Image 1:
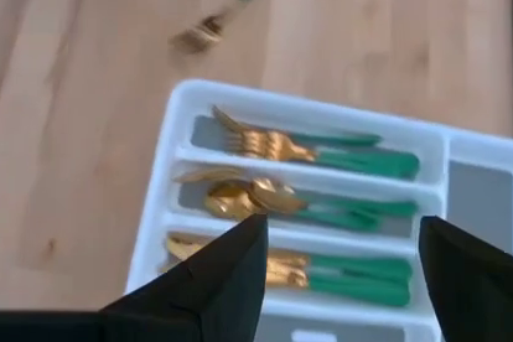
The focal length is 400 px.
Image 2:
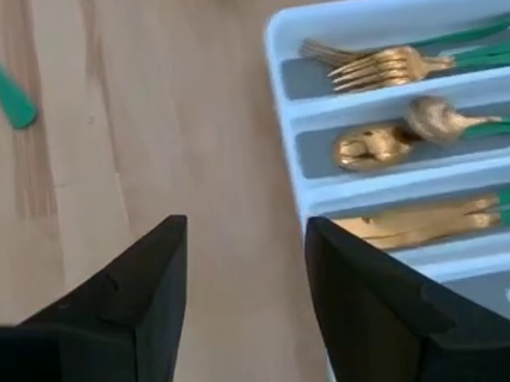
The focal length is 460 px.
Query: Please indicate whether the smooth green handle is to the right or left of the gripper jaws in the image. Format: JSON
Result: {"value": "left"}
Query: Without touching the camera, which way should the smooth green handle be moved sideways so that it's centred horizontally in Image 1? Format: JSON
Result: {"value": "left"}
